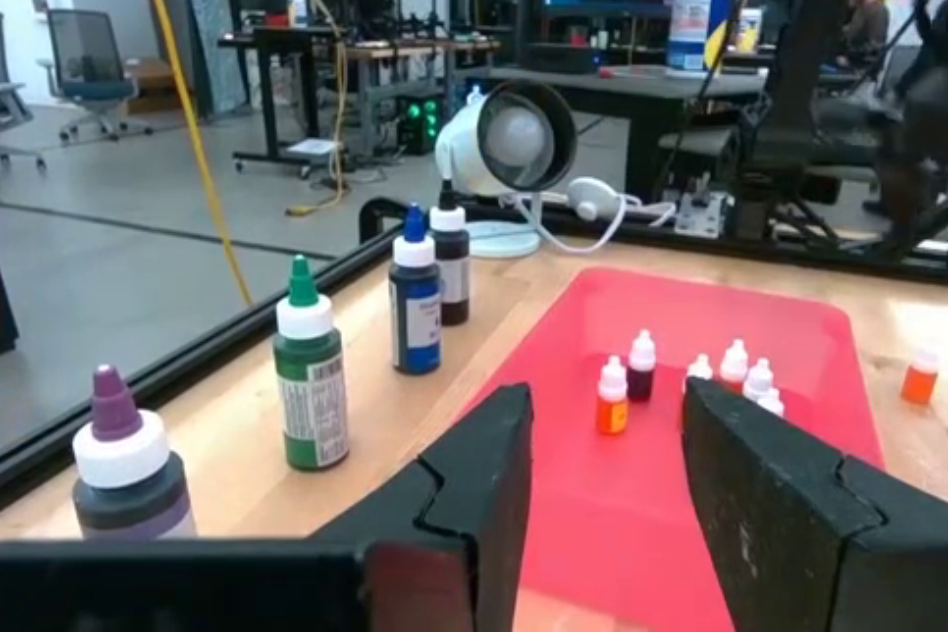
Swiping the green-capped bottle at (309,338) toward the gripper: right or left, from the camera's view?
right
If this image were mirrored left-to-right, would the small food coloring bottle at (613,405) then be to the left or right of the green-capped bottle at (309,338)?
left
